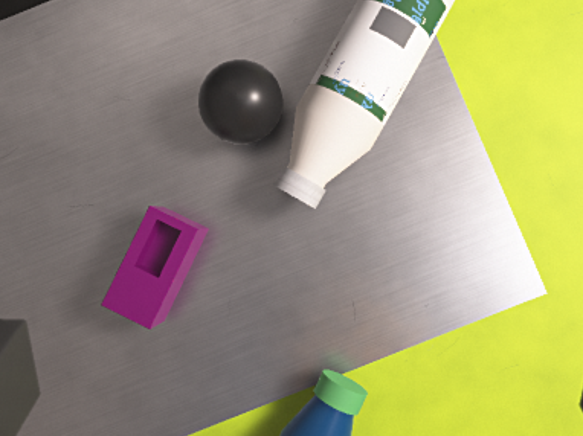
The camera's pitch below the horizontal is 86 degrees.
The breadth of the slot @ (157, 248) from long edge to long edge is 1.7 centimetres.
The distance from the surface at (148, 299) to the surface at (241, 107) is 12.9 centimetres.
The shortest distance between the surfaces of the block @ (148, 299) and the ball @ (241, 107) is 5.6 centimetres.
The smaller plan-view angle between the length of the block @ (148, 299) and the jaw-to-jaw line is 66 degrees.
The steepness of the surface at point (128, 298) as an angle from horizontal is 0 degrees.
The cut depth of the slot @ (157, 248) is 1.3 centimetres.
